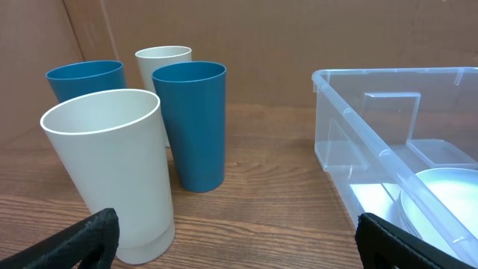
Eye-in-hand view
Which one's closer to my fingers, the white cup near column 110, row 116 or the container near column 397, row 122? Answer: white cup
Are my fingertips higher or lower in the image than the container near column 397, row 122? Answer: lower
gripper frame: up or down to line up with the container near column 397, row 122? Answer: down
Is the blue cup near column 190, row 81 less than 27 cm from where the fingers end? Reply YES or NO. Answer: YES
